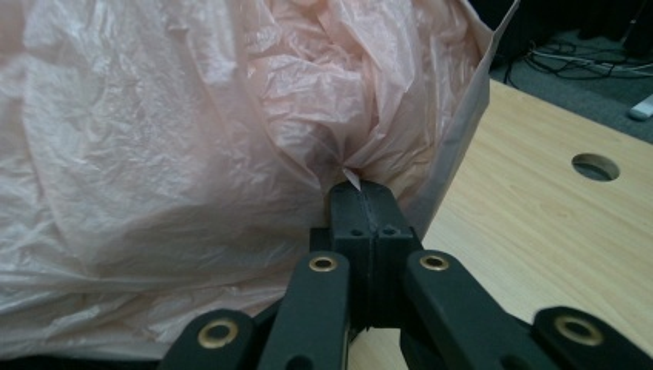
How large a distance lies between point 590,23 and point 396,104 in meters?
2.312

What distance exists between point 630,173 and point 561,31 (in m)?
1.881

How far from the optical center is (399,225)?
0.283ft

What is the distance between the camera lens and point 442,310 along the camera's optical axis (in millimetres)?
60

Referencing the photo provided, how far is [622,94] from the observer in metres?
1.492

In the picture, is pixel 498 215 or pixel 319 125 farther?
pixel 498 215

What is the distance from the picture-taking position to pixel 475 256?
0.349 m

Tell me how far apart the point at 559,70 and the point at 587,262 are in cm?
173.3

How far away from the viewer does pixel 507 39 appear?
5.110 feet

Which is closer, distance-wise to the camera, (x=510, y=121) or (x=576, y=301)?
(x=576, y=301)

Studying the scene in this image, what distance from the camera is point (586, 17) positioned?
5.796 feet

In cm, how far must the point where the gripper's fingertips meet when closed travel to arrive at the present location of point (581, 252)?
34.6

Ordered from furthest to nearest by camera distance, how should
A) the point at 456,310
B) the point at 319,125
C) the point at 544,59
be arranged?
the point at 544,59
the point at 319,125
the point at 456,310

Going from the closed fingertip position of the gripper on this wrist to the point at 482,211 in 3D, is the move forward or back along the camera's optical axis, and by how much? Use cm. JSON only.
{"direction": "forward", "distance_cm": 27.2}

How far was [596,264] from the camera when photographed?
12.98 inches

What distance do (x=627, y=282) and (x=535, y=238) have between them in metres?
0.082

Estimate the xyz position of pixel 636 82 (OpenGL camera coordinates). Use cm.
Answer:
(143.4, 47.2, -153.7)

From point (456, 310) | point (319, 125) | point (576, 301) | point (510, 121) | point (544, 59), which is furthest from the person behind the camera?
point (544, 59)

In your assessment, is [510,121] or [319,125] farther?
[510,121]

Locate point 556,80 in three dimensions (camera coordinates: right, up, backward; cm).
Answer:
(111.6, 50.2, -160.6)

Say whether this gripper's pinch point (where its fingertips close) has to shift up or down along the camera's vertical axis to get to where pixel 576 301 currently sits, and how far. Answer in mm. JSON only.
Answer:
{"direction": "down", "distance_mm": 102}

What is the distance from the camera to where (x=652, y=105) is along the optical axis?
4.522ft

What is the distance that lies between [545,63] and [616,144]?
1578mm

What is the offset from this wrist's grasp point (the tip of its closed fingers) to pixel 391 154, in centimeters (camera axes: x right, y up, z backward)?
(1.5, 1.7, -0.8)

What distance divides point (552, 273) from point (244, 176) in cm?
34.4

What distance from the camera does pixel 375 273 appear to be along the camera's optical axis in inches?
3.30

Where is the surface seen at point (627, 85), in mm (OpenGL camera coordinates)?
(1388, 456, -1532)
